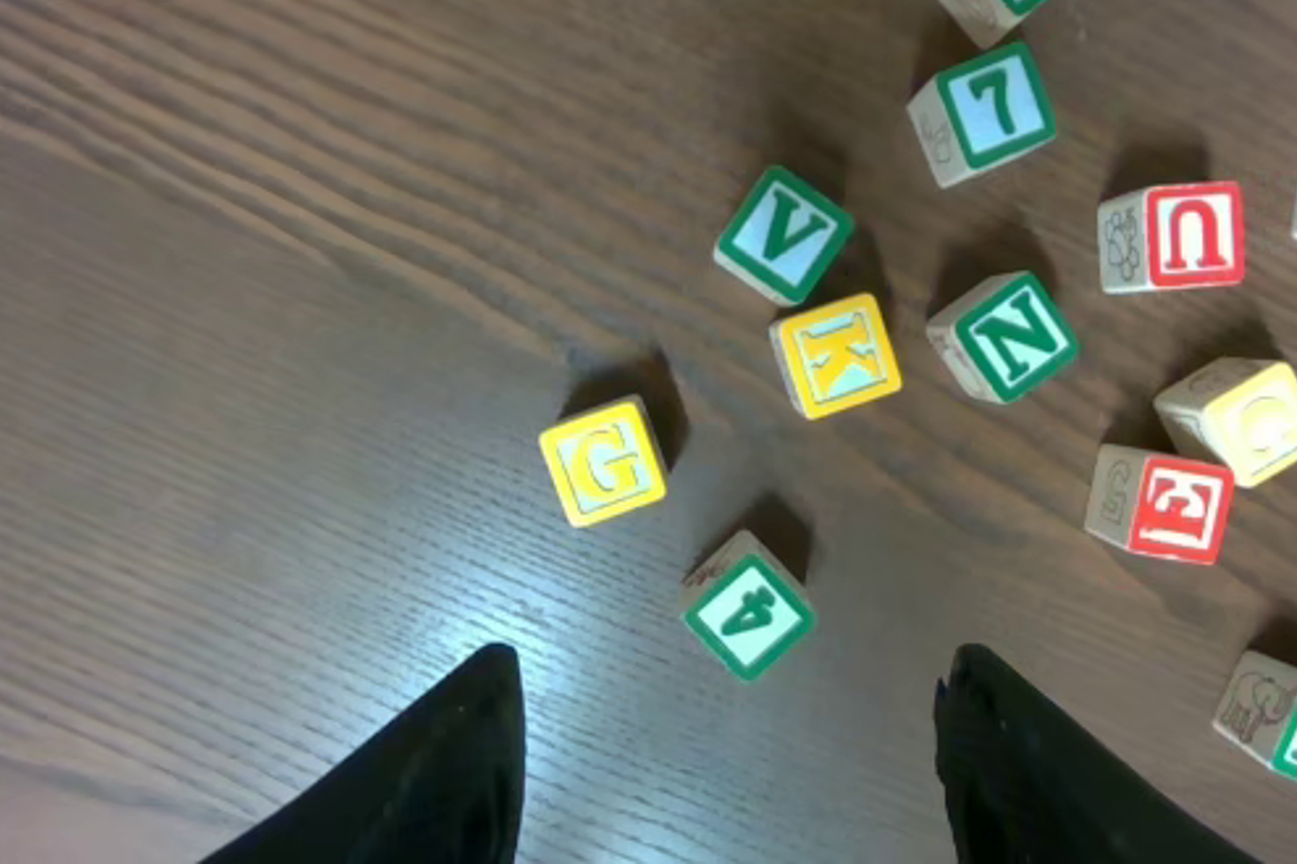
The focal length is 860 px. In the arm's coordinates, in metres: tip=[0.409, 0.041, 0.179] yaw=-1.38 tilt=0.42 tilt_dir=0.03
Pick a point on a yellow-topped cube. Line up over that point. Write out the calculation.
Yellow-topped cube: at (599, 447)
Spot straight below the gripper: (682, 474)
Offset right in the picture ≈ -0.024 m
Offset up in the picture ≈ 0.012 m
Picture right, in the arm's axes = (cos(yaw), sin(yaw)) = (cos(-1.38), sin(-1.38)) = (0.190, -0.982)
Picture up, in the arm's axes = (-sin(yaw), cos(yaw)) = (0.982, 0.190)
Move = offset right × picture right + offset up × picture up = -0.024 × (0.190, -0.982) + 0.012 × (0.982, 0.190) = (0.007, 0.026) m
New position = tip + move = (0.409, 0.041) + (0.007, 0.026) = (0.416, 0.067) m
Length of the move = √(0.007² + 0.026²) = 0.027 m
Lined up already (within 0.02 m)? 0.027 ≥ 0.02, so no
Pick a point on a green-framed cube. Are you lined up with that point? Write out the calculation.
Green-framed cube: at (786, 235)
Spot straight below the gripper: (682, 474)
Offset right in the picture ≈ 0.030 m
Offset up in the picture ≈ 0.074 m
Picture right, in the arm's axes = (cos(yaw), sin(yaw)) = (cos(-1.38), sin(-1.38)) = (0.190, -0.982)
Picture up, in the arm's axes = (-sin(yaw), cos(yaw)) = (0.982, 0.190)
Move = offset right × picture right + offset up × picture up = 0.030 × (0.190, -0.982) + 0.074 × (0.982, 0.190) = (0.078, -0.015) m
New position = tip + move = (0.409, 0.041) + (0.078, -0.015) = (0.487, 0.026) m
Length of the move = √(0.078² + (-0.015)²) = 0.079 m
Lined up (within 0.02 m)? 0.079 ≥ 0.02, so no
